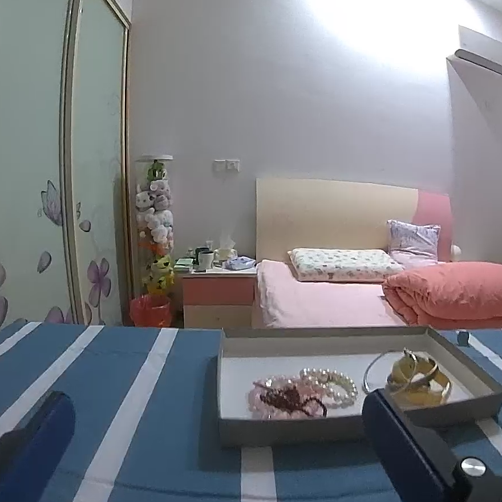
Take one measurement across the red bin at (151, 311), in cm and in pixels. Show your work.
True span ≈ 24.8 cm
Endpoints: (129, 311), (170, 311)
Span in pixels = 170 - 129 = 41 px
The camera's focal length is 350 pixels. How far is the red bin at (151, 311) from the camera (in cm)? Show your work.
Distance from the camera = focal length * true span / span in pixels = 350 * 24.8 / 41 = 211.7 cm
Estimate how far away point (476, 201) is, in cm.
215.8
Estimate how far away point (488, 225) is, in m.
2.196
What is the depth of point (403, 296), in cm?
144.8
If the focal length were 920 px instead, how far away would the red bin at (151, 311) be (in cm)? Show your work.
Distance from the camera = focal length * true span / span in pixels = 920 * 24.8 / 41 = 556.5 cm
